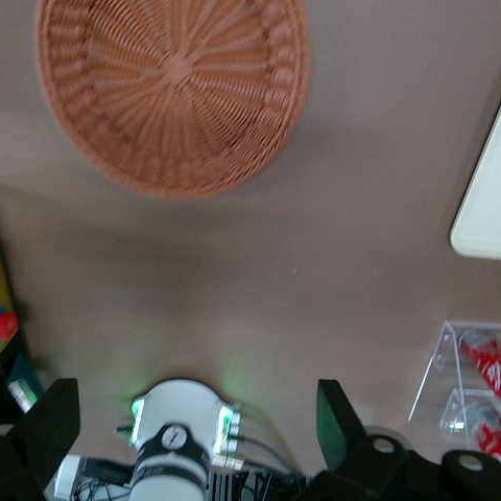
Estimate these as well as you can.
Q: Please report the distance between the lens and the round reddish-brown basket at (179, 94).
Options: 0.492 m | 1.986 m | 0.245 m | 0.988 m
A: 0.492 m
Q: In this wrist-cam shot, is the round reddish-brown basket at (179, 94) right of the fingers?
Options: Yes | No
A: No
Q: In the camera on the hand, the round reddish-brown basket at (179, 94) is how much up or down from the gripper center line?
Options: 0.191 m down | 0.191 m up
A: 0.191 m up
